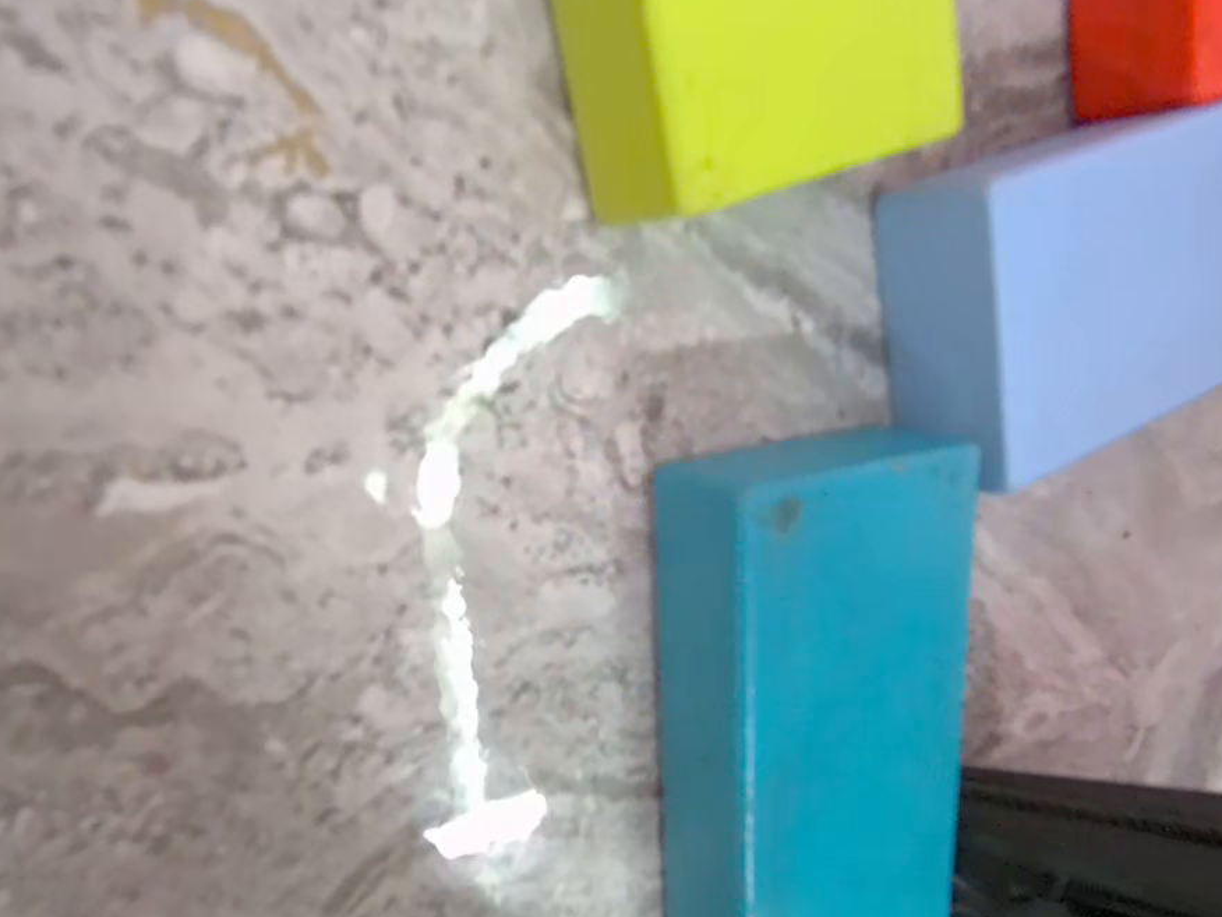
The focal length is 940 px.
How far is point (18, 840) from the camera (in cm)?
7.3
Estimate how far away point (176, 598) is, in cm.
7.4
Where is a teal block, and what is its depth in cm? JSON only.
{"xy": [808, 536], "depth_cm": 8.3}
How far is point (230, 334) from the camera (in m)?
0.072
